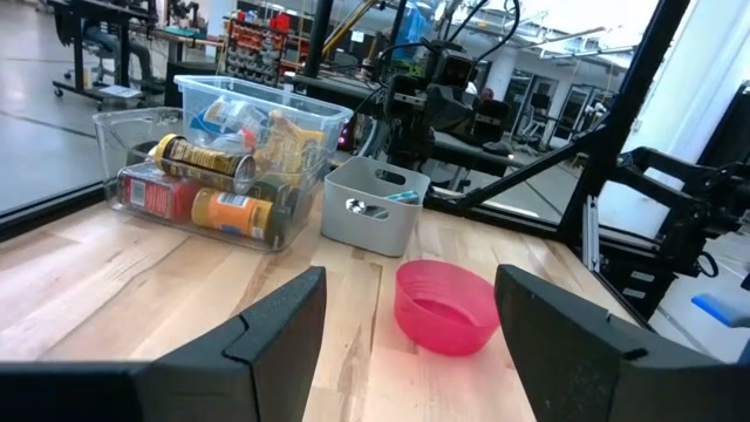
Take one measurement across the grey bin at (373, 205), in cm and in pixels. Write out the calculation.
Real size ≈ 13.3 cm
Edge pixels: (322, 190), (417, 218)
Size in the image = sqrt((417 - 322)^2 + (218 - 190)^2) = 99 px
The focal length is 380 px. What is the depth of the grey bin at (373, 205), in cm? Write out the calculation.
Distance from the camera = focal length * real size / size in the image = 380 * 13.3 / 99 = 51.1 cm
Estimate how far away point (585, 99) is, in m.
4.046
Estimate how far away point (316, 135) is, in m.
0.594
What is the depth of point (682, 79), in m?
2.829
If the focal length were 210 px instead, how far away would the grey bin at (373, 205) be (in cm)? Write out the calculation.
Distance from the camera = focal length * real size / size in the image = 210 * 13.3 / 99 = 28.2 cm
